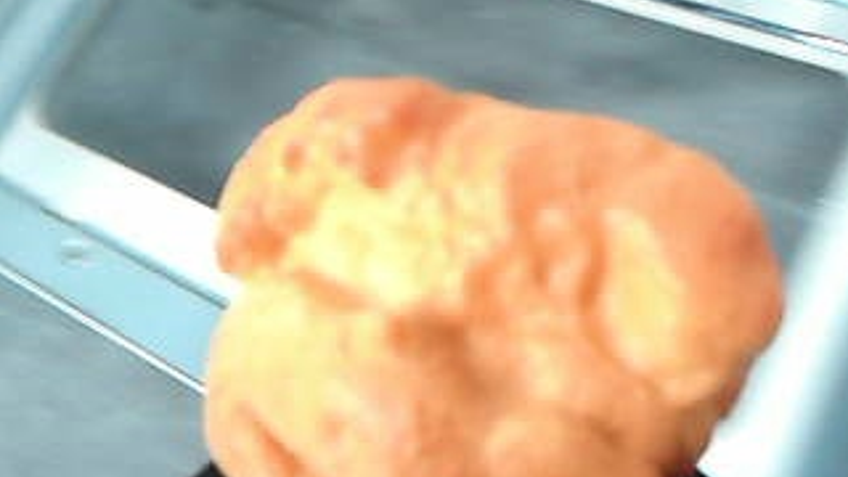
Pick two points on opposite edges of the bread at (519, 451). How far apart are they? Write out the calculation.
Real span ≈ 4.3 cm
Opposite edges: (213, 451), (700, 451)
Apparent span = 700 - 213 = 487 px
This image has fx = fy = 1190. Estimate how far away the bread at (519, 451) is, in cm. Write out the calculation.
Distance = focal length * real span / apparent span = 1190 * 4.3 / 487 = 10.5 cm
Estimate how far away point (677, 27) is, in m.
0.326
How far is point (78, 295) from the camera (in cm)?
36.5
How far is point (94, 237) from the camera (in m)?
0.372
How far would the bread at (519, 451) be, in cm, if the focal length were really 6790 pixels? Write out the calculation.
Distance = focal length * real span / apparent span = 6790 * 4.3 / 487 = 60.0 cm
